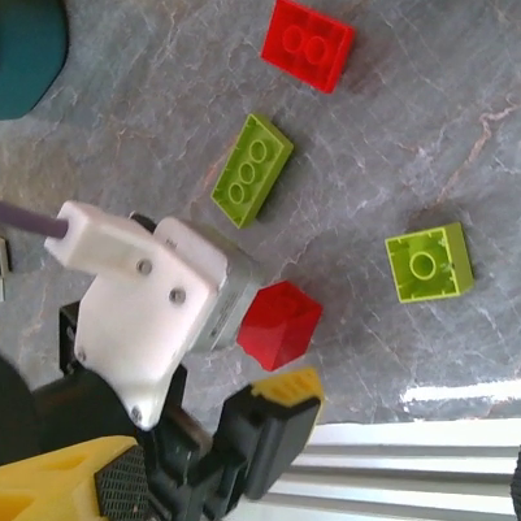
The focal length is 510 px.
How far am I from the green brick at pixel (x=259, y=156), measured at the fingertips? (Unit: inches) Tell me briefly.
Right now, the green brick at pixel (x=259, y=156) is 9 inches from the gripper tips.
